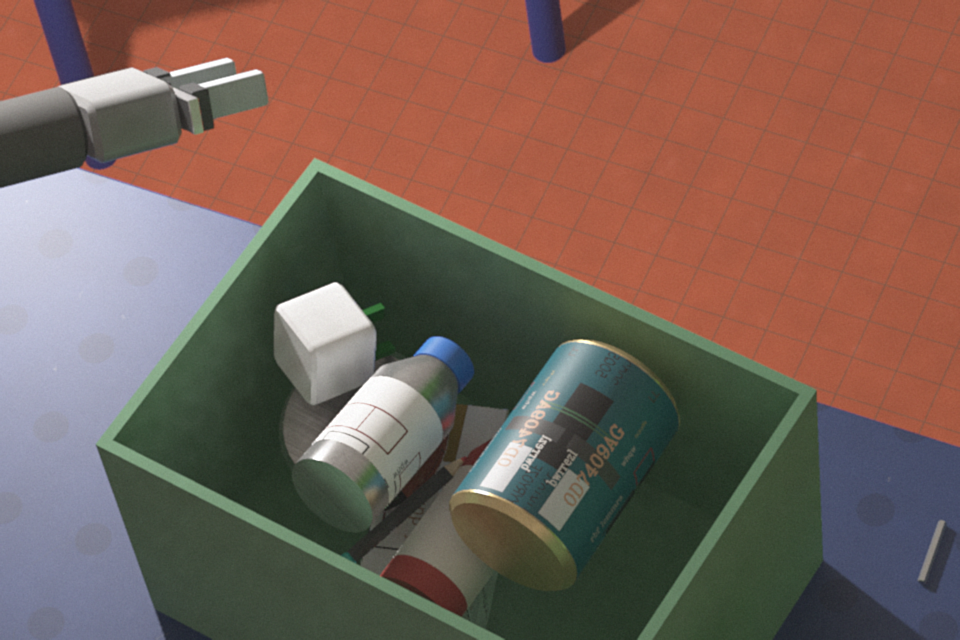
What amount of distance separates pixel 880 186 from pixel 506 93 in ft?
1.052

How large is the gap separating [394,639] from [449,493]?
92 mm

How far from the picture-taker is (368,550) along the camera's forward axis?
72.59 inches

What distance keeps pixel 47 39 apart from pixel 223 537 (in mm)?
1097

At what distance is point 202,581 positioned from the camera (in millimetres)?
1877

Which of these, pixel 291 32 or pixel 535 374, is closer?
pixel 535 374

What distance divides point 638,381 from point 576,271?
3.513 ft

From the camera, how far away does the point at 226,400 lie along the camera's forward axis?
75.10 inches

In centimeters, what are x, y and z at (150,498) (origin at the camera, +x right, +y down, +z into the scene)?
(-16.6, 9.0, 182.5)

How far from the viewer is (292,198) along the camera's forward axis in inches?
74.07

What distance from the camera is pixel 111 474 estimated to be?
183.0 cm

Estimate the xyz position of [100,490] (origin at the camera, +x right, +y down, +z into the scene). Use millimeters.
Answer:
(-209, 94, 1995)

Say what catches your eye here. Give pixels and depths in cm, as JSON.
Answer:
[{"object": "bottle", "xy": [383, 436], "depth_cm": 179.9}, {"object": "plug", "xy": [327, 343], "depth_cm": 184.2}]

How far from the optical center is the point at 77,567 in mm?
1970

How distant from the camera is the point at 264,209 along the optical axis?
9.627 ft

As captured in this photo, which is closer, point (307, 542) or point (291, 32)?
point (307, 542)

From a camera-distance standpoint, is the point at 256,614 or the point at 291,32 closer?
the point at 256,614

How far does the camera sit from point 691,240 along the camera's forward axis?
287.6 cm
